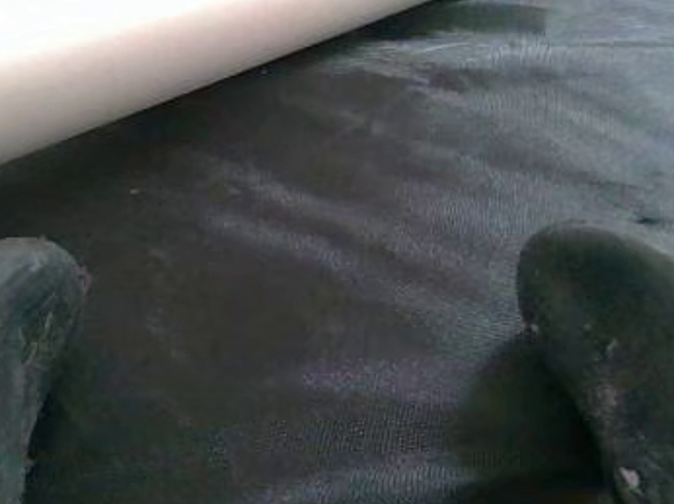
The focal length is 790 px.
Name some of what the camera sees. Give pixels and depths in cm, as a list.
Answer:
- white round leg [104, 30]: 11.8 cm

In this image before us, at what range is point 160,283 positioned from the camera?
0.376ft

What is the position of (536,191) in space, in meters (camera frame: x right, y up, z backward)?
(0.033, 0.010, -0.137)

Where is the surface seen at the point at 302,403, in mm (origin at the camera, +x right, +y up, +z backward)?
(-4, -18, -97)

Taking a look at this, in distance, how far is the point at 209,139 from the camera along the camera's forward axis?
14.5 centimetres

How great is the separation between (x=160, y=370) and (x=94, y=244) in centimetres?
2.9

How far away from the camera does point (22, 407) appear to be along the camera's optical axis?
7.7 cm

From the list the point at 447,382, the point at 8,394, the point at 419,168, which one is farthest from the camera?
the point at 419,168

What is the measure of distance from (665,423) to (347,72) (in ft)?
0.363

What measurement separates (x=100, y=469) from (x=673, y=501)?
2.26 inches

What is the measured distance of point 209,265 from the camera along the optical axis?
11.8 cm

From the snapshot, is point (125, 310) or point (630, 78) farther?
point (630, 78)

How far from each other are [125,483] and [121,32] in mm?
70

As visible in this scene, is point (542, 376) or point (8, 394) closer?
point (8, 394)

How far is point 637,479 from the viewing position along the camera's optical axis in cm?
8.0

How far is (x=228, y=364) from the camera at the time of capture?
102 millimetres

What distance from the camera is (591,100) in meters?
0.166

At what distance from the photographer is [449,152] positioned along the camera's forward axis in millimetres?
148
